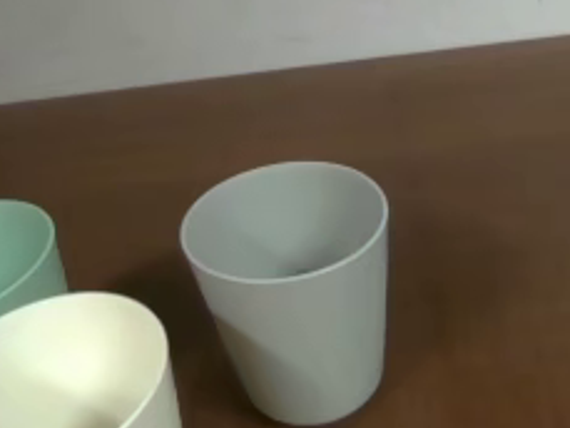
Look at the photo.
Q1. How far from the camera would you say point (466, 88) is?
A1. About 55.3 cm

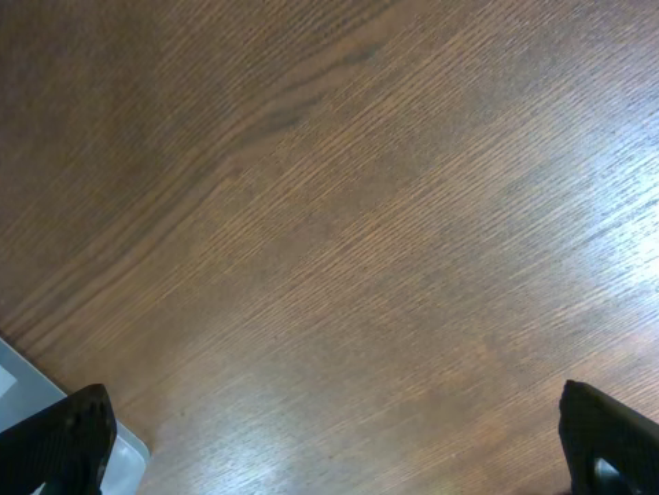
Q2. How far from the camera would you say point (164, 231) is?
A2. About 27.2 cm

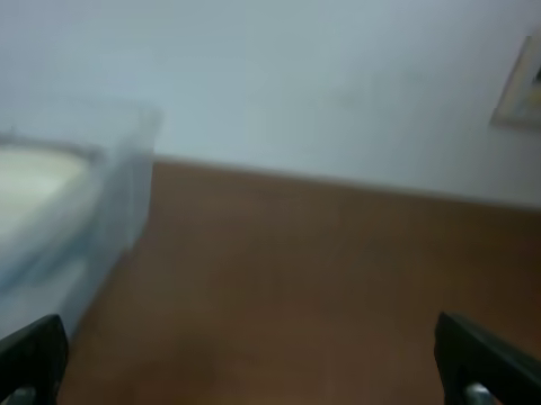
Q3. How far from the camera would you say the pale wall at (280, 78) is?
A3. About 56.9 cm

